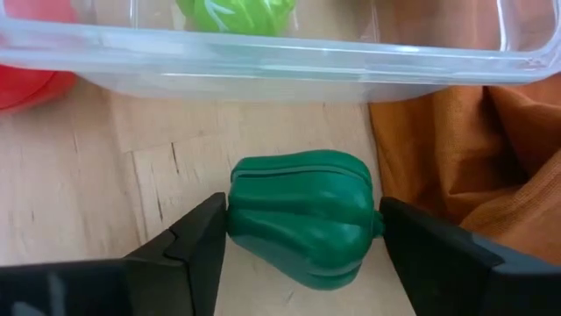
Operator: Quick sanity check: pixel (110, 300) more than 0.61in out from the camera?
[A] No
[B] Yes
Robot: B
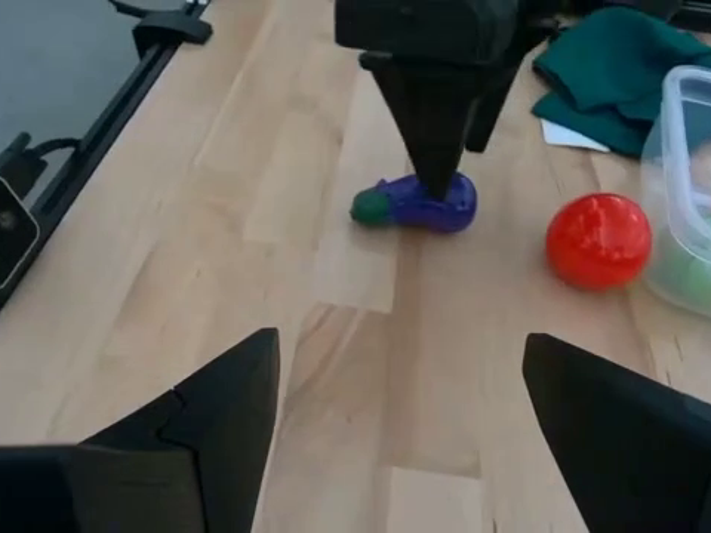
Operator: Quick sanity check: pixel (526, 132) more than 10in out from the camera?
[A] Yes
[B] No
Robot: A
